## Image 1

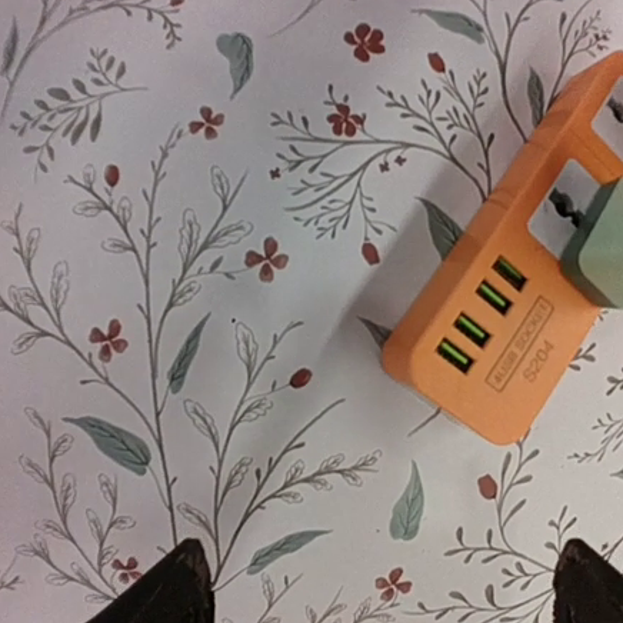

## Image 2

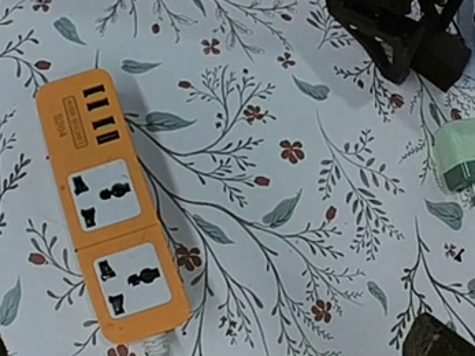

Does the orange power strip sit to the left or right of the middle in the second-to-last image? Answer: Right
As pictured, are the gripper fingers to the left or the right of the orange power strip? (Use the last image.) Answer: Right
